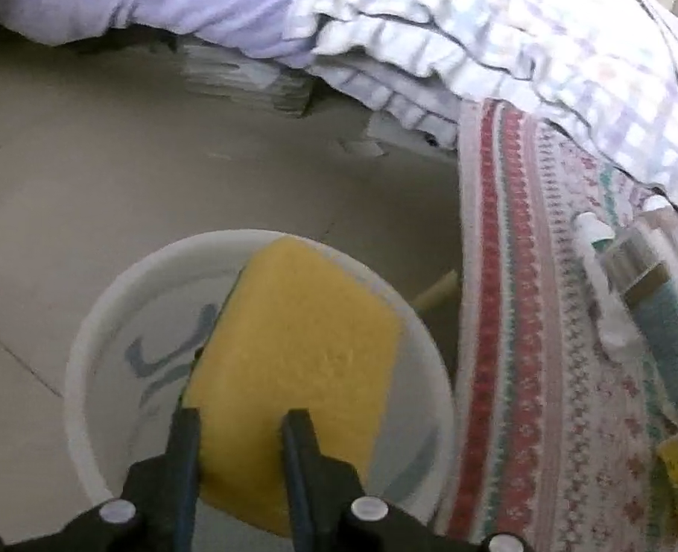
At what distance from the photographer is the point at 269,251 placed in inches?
5.66

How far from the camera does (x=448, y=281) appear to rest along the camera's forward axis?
1.762 feet

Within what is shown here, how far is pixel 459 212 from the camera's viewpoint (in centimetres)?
83.5

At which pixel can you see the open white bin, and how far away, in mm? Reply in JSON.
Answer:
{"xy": [112, 318], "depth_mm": 191}

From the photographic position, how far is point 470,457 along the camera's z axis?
208 millimetres

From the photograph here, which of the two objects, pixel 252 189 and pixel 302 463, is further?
pixel 252 189

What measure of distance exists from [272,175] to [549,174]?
1.582ft

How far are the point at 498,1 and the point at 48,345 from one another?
633 millimetres

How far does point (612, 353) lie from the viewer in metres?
0.251

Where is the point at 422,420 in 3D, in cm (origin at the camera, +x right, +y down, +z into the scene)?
(4.5, 7.2, 22.6)

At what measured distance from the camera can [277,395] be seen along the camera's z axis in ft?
0.397

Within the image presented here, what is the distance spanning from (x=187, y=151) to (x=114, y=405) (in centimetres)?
60.4

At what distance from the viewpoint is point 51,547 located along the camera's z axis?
5.8 cm

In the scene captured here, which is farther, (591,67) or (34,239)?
(34,239)

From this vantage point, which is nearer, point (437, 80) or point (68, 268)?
point (437, 80)

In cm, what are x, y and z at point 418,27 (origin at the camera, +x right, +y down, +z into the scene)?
(9.1, -24.9, 41.3)

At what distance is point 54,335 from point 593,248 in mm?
555

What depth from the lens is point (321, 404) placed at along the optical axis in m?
0.129
